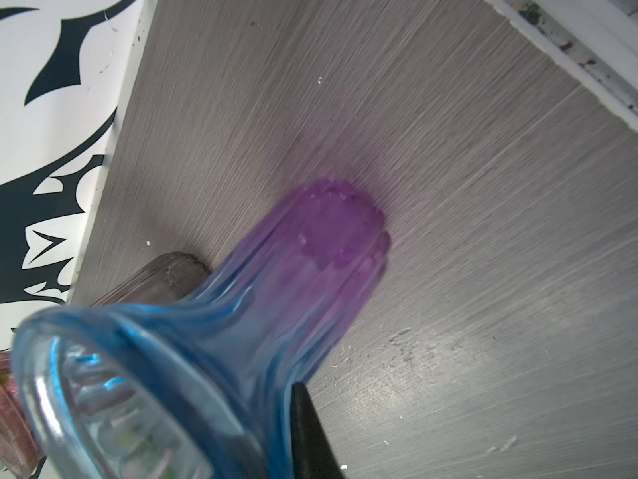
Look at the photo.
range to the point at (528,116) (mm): 203
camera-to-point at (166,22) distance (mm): 261
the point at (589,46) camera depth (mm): 188
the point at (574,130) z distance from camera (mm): 199
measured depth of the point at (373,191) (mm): 246
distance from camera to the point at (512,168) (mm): 213
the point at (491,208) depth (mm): 224
